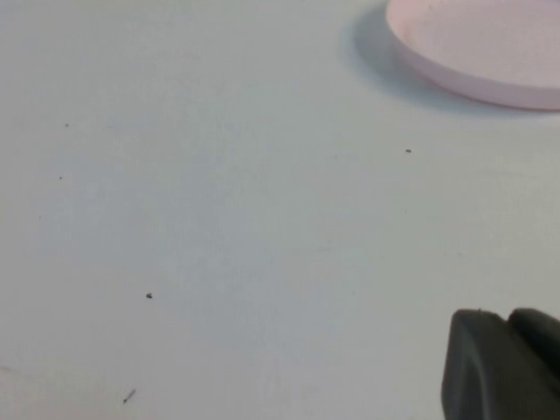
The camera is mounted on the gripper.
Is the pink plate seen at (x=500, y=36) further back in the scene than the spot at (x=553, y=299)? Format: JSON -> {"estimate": true}
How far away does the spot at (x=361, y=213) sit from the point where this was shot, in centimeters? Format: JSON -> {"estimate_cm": 27.8}
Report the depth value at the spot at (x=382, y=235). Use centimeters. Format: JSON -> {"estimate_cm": 26.7}
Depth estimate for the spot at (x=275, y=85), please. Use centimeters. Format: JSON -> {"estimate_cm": 35.9}
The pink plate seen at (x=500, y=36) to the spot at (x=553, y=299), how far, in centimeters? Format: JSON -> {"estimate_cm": 21.6}
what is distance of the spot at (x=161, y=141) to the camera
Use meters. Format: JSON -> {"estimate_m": 0.322}
